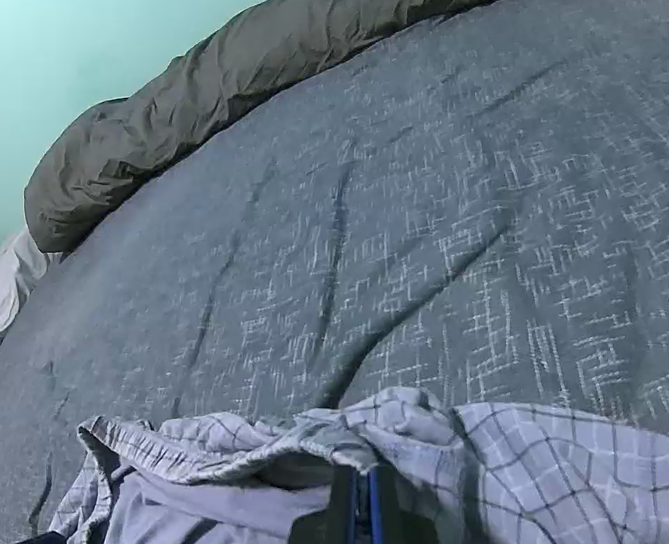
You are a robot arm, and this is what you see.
Operator: how about the blue patterned bedspread at (572, 223), is it farther than 10 inches from the camera
Robot: No
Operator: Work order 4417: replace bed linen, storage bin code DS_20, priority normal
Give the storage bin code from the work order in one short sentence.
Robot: The storage bin code is DS_20.
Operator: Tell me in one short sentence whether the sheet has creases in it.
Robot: Yes, the sheet has several creases in it.
Operator: Using depth, how far is the point at (185, 334) from the pale blue checked cotton shorts at (559, 491) in inches? Number only.
Robot: 11.0
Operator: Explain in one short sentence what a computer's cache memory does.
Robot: Cache memory keeps frequently used data close to the processor so it can be reached quickly.
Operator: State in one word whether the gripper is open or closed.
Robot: Closed
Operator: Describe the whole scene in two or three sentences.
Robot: A grey-blue sheet with a pale crosshatch pattern covers what looks like a bed, with several creases running across it. A light checked garment with a gathered waistband lies at the near edge, where the dark gripper reaches in. A bundled dark grey cover runs along the far edge, beside a pale green wall.
Operator: What distance is there between the blue patterned bedspread at (572, 223) and the point at (250, 257) in inches? Number only.
Robot: 9.5
Operator: I want to know how far the pale blue checked cotton shorts at (559, 491) is from the camera. [inches] Number only.
Robot: 4.2
